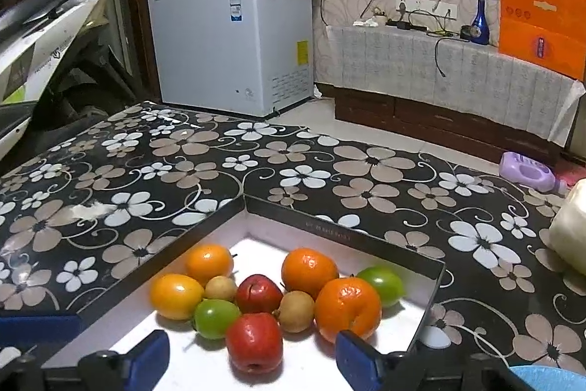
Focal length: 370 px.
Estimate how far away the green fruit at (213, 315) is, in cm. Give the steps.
Physical span ≈ 2.8 cm
Endpoints: (200, 336), (225, 299)
Apparent span = √((225 - 200)² + (336 - 299)²) = 45 px
Distance from the camera = focal length · physical span / apparent span = 370 · 2.8 / 45 = 23.0 cm
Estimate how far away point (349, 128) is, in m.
1.726
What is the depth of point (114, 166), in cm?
48.1
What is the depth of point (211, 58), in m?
1.790
